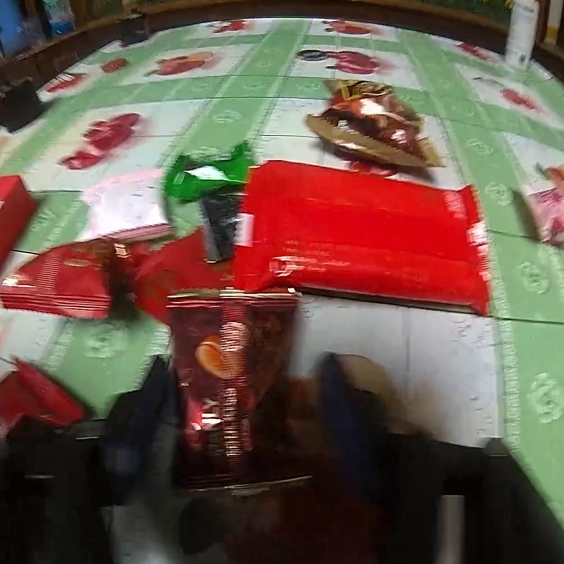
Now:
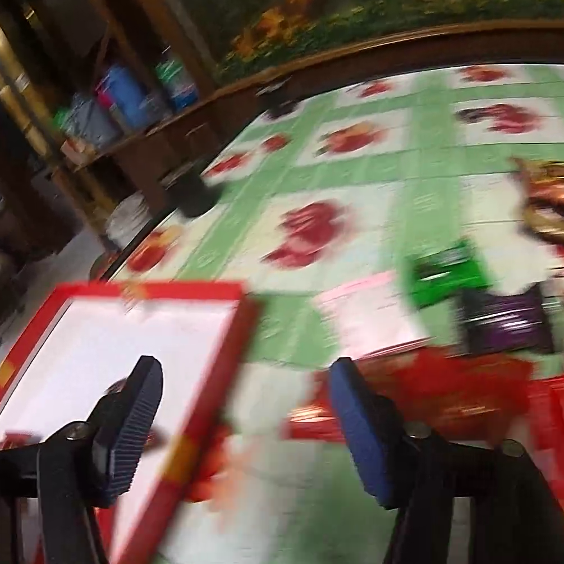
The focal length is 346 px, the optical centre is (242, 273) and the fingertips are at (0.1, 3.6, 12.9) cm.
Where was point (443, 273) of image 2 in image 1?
[205, 167]
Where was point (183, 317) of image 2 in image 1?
out of view
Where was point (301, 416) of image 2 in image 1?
[7, 285]
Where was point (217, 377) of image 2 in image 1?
out of view
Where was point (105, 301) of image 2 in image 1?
out of view
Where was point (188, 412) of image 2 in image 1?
out of view
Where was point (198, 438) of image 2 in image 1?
out of view
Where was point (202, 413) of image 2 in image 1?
out of view
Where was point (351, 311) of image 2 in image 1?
[101, 199]
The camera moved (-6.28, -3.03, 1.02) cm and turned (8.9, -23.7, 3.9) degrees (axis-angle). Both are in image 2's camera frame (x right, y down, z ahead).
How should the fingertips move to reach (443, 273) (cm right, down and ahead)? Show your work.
In image 1: (205, 167)
Lens distortion: too large to triangulate
Estimated depth ≈ 17.8 cm
Right of the camera ≈ 11.8 cm
Down from the camera ≈ 0.0 cm
From the fingertips = (right, down, depth) - fingertips = (11.8, 0.0, 17.8) - (0.1, 3.6, 12.9) = (11.7, -3.6, 4.9) cm
Between the fingers? no
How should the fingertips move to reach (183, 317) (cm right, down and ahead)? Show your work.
In image 1: out of view, so can't triangulate
Estimated depth ≈ 27.8 cm
Right of the camera = (x - centre x) × depth / focal length = (183 - 242) × 27.8 / 346 = -4.7 cm
Down from the camera = (y - centre y) × depth / focal length = (317 - 273) × 27.8 / 346 = 3.5 cm
From the fingertips = (right, down, depth) - fingertips = (-4.7, 3.5, 27.8) - (0.1, 3.6, 12.9) = (-4.8, -0.1, 14.9) cm
Between the fingers? no
